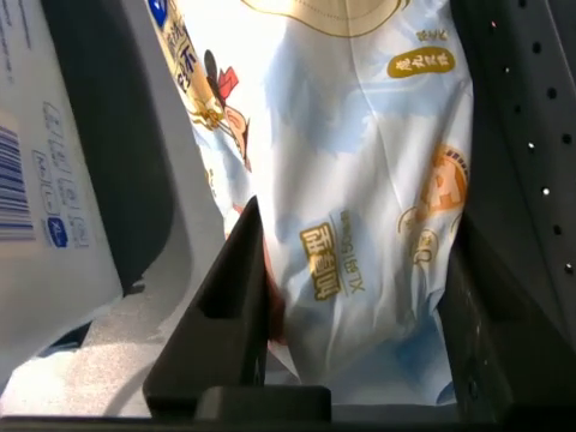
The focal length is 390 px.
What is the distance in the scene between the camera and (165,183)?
191 mm

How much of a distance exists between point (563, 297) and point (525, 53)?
5.42 inches

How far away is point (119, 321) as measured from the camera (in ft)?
0.615

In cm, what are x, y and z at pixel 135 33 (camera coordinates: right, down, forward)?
(-7.2, -8.6, 19.1)

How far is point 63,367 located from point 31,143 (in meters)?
0.110

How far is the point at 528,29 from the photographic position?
19.7cm

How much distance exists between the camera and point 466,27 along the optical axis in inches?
8.99

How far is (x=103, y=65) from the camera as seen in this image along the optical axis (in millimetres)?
189

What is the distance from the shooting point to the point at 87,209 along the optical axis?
0.509ft

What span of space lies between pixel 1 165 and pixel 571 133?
235 mm

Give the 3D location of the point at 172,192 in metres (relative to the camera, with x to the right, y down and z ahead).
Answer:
(-0.054, -0.011, 0.191)

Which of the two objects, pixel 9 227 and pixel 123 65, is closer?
pixel 9 227

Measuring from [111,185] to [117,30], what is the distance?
73 mm

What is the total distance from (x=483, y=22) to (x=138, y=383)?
0.863ft

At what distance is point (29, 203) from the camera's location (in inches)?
4.57

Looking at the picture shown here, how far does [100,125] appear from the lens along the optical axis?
0.188 m

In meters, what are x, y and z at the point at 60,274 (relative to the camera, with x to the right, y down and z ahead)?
(-0.069, 0.018, 0.125)

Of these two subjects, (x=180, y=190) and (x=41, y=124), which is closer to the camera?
(x=41, y=124)

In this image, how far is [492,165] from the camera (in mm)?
221

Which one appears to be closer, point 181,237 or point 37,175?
point 37,175

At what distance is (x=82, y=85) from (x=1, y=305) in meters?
0.124
